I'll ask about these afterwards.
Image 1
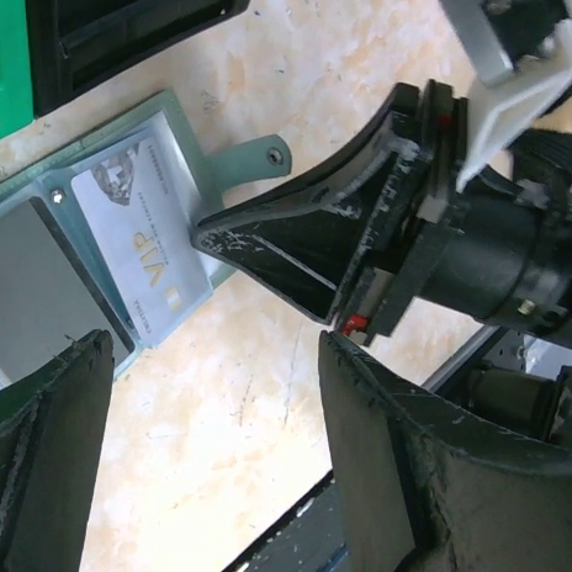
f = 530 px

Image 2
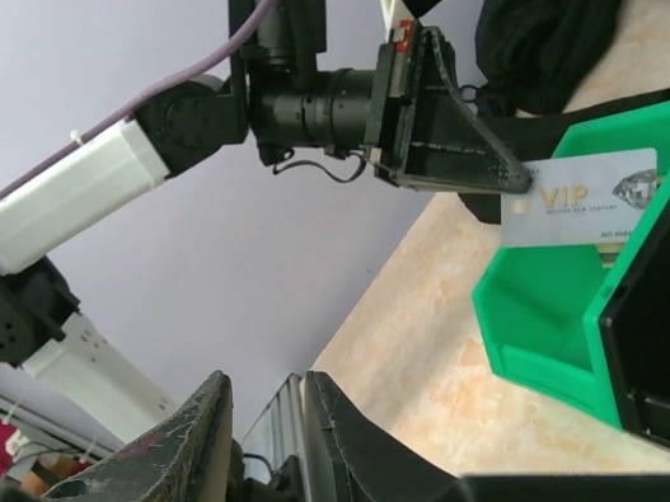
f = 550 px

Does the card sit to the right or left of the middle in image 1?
Left.
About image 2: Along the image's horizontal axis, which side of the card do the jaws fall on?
Left.
